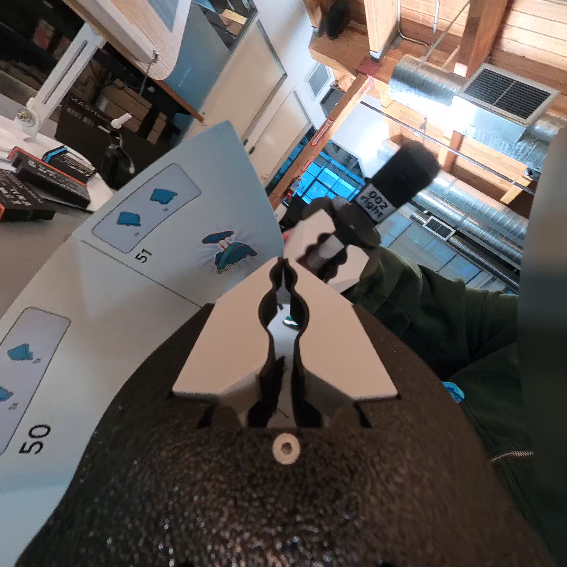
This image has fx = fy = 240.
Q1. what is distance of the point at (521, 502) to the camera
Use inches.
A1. The distance between the lens and the point at (521, 502) is 10.1 in.

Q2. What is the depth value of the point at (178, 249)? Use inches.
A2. The point at (178, 249) sits 4.8 in from the camera.

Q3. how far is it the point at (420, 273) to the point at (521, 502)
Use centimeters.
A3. The distance separating the point at (420, 273) and the point at (521, 502) is roughly 31.6 cm.

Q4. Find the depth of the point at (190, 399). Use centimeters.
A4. From the viewpoint of this photo, the point at (190, 399) is 6.3 cm away.

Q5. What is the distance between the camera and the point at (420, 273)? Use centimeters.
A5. The distance between the lens and the point at (420, 273) is 44.4 cm.

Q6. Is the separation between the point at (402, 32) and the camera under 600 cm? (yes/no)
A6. Yes.

